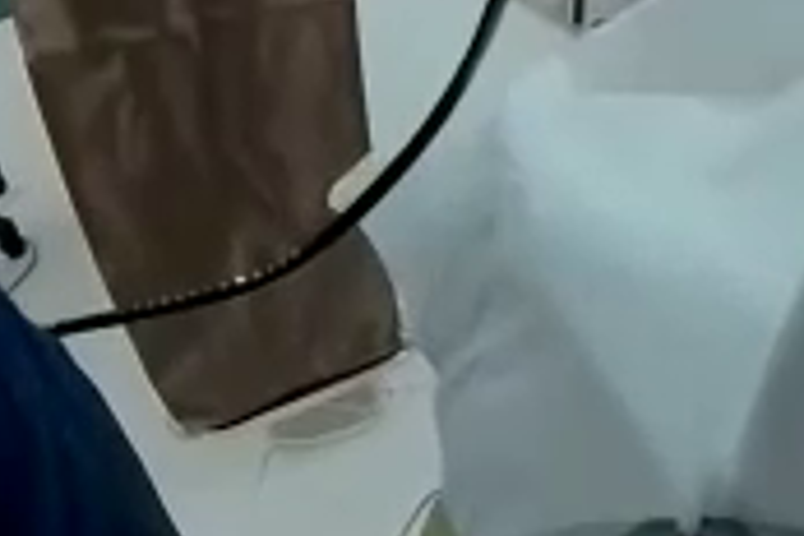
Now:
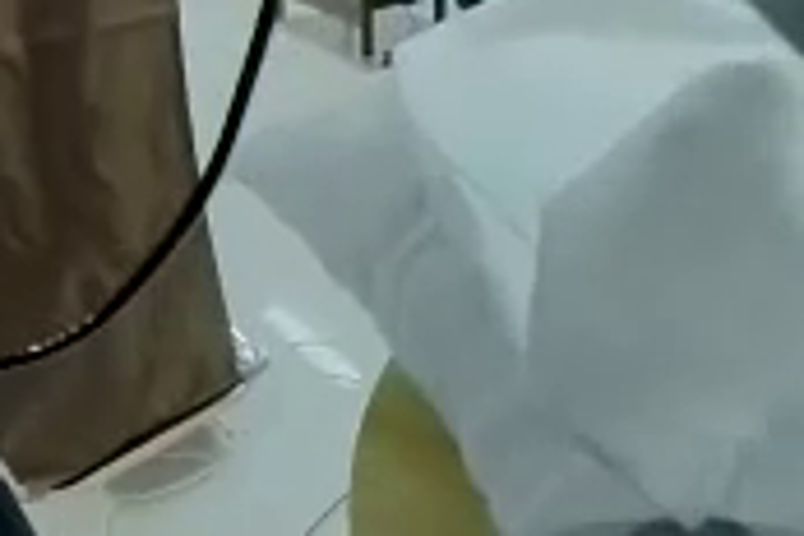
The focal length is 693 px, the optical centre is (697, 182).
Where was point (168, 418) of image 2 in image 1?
[330, 375]
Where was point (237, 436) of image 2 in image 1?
[399, 395]
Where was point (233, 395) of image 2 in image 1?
[396, 359]
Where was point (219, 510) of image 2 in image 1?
[365, 464]
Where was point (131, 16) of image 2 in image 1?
out of view
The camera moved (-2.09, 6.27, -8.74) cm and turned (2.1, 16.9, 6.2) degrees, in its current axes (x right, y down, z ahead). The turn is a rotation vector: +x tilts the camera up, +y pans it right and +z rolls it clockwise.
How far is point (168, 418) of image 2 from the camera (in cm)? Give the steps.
In image 1: (330, 375)
Lens distortion: too large to triangulate
Estimated depth ≈ 86.9 cm
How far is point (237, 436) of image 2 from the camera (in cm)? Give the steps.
In image 1: (399, 395)
Lens distortion: too large to triangulate
Estimated depth ≈ 109.9 cm
